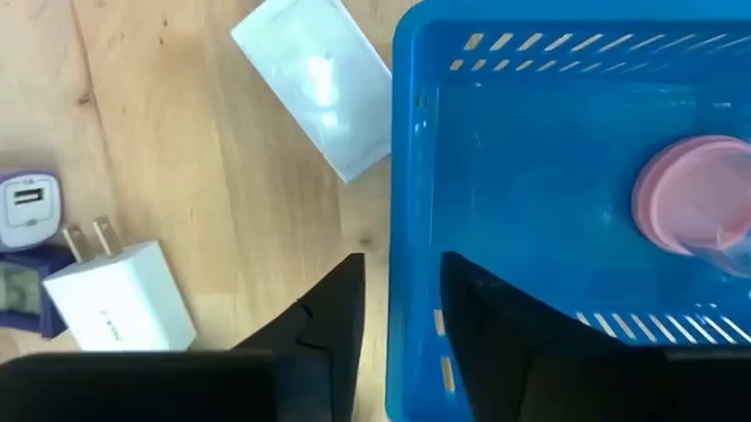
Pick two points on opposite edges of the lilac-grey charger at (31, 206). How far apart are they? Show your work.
Real size: about 2.7 cm
Edges: (31, 174), (31, 246)
Apparent size = 246 - 174 = 72 px
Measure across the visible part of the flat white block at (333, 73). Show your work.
Real size: about 3.4 cm
Edges: (286, 108), (371, 45)
Apparent size = sqrt((371 - 286)^2 + (108 - 45)^2) = 106 px
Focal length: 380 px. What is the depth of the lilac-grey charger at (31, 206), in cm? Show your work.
Distance = focal length * real size / apparent size = 380 * 2.7 / 72 = 14.2 cm
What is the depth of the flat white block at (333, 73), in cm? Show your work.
Distance = focal length * real size / apparent size = 380 * 3.4 / 106 = 12.2 cm
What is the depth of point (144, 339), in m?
0.147
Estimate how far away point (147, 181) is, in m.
0.152
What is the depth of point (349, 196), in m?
0.149
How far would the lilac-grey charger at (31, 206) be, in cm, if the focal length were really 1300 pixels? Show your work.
Distance = focal length * real size / apparent size = 1300 * 2.7 / 72 = 48.8 cm
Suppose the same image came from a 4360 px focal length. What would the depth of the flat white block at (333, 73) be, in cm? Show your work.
Distance = focal length * real size / apparent size = 4360 * 3.4 / 106 = 139.8 cm
